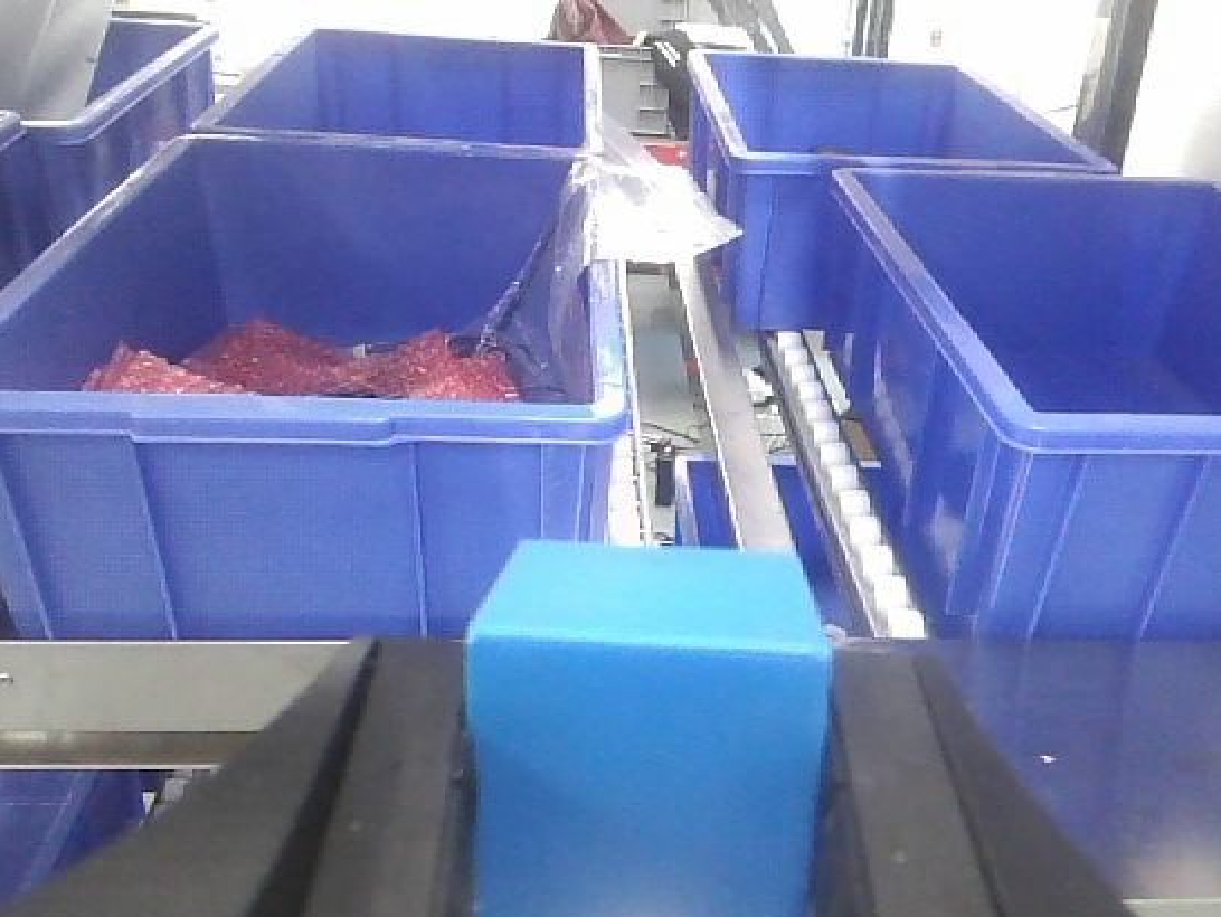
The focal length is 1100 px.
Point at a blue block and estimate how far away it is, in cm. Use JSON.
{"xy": [645, 761], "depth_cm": 10.2}
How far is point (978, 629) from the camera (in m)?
0.638
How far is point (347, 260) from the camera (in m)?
0.944
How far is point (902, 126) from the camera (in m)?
1.331
